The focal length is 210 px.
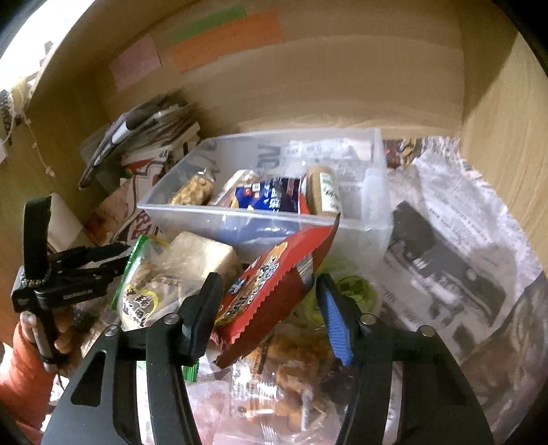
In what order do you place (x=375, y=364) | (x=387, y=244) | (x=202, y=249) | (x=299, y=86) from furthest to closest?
(x=299, y=86) → (x=202, y=249) → (x=387, y=244) → (x=375, y=364)

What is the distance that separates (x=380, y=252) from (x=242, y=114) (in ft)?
1.12

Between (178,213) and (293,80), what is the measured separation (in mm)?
279

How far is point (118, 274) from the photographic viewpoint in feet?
0.60

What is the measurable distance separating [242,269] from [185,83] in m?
0.36

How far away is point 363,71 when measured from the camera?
0.796 feet

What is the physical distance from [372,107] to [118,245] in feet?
1.48

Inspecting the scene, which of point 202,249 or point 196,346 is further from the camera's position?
point 202,249

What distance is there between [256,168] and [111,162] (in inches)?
13.42

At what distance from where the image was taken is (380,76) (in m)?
0.24

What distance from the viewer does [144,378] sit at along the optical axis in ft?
0.43

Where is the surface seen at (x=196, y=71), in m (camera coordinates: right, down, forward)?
(-0.132, -0.285, 0.293)

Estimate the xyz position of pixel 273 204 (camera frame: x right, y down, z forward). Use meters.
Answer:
(0.005, -0.020, 0.190)

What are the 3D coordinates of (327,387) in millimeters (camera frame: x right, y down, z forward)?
(40, 109, 108)

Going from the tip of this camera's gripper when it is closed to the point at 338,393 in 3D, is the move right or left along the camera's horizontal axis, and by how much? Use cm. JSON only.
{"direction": "right", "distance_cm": 4.6}

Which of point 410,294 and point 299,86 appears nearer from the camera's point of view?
point 410,294

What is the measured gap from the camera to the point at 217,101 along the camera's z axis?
338 mm

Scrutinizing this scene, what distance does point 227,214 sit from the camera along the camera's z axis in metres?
0.16

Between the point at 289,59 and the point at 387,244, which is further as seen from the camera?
the point at 289,59

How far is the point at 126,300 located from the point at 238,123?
35.4 centimetres

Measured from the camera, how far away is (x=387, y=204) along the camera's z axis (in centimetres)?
12.0

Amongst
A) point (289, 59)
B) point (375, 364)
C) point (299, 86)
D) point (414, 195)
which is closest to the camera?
point (375, 364)

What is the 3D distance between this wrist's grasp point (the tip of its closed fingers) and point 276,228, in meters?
0.04

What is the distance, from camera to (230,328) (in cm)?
8.5

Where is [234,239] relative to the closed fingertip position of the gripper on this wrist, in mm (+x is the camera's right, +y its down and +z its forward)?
(-33, -24, 68)

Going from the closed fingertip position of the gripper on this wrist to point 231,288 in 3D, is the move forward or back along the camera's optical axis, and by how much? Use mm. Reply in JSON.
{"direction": "forward", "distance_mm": 33}

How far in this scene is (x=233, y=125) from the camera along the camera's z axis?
37.3 cm
